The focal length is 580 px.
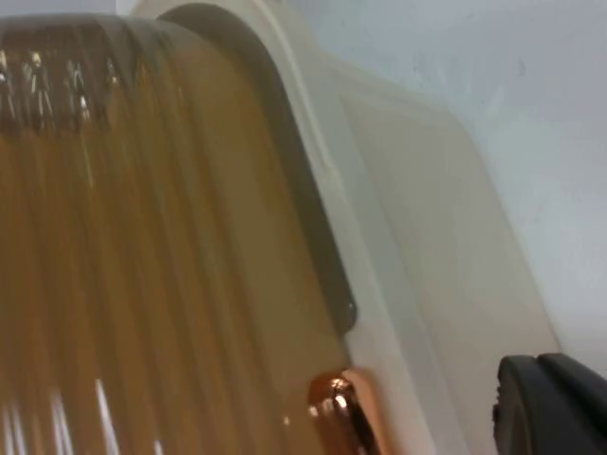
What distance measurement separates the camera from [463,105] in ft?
0.84

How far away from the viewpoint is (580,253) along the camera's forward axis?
22.1cm

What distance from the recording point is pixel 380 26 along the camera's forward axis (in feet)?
0.95

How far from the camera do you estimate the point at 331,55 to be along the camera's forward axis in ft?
1.03

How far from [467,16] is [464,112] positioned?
1.63 inches

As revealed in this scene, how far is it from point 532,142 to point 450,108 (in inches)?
1.67

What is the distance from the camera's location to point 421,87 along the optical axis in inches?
10.73

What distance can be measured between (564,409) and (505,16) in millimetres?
183

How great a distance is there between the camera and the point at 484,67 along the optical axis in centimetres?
25.0

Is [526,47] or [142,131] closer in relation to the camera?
[142,131]

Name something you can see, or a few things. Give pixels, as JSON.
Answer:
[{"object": "lid", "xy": [143, 266]}]

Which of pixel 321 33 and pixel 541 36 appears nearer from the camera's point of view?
pixel 541 36

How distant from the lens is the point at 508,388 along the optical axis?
0.13m

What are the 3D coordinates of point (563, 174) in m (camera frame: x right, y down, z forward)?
(0.099, -0.024, 0.226)

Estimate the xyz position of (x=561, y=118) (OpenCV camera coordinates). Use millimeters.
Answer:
(98, -46, 226)

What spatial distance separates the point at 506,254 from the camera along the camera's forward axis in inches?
9.01

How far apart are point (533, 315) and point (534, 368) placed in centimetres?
10.2

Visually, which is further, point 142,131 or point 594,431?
point 142,131
